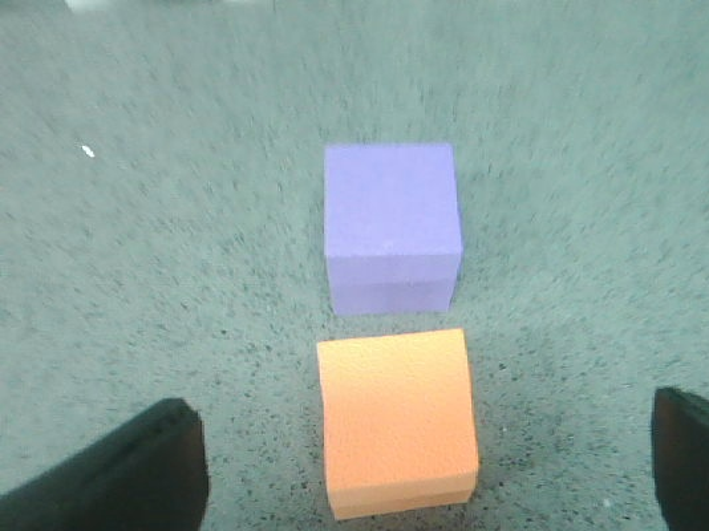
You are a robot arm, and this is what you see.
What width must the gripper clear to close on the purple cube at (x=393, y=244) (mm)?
Roughly 60 mm.

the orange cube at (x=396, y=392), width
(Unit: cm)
Around 5.7 cm, I'd say.

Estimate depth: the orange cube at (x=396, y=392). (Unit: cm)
Maybe 25.4 cm.

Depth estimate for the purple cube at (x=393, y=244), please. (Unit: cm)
It's about 28.6 cm away.

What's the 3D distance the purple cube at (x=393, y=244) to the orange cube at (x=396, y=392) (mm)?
They're about 68 mm apart.

